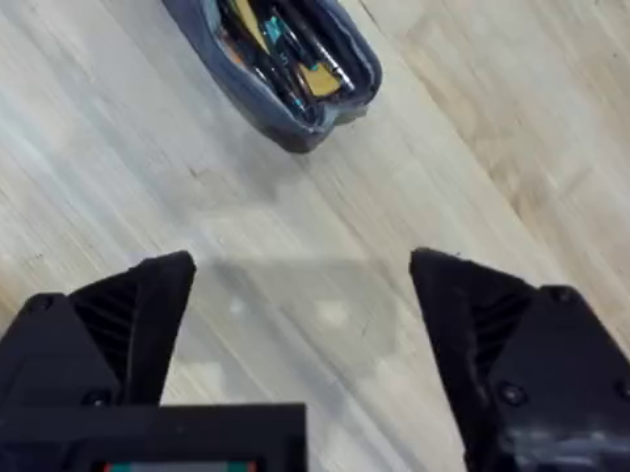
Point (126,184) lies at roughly 39.1 cm from the camera.
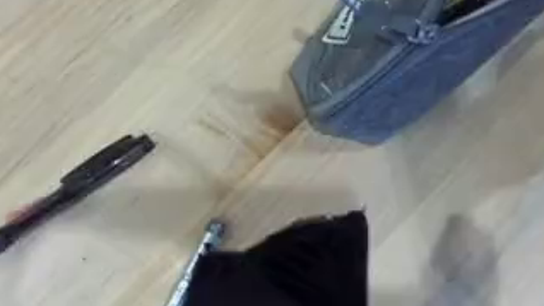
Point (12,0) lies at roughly 39.6 cm from the camera.
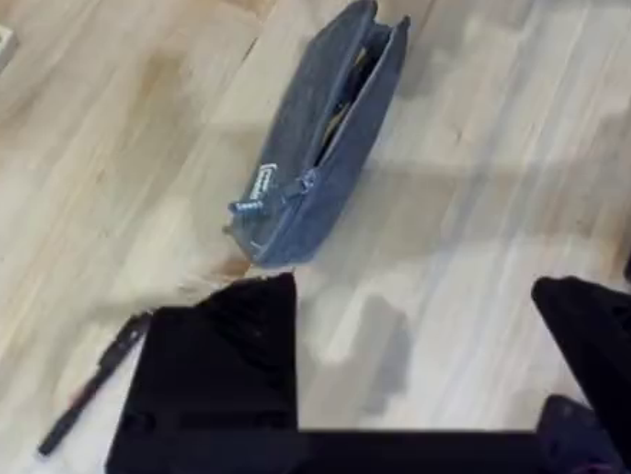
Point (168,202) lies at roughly 43.8 cm from the camera.
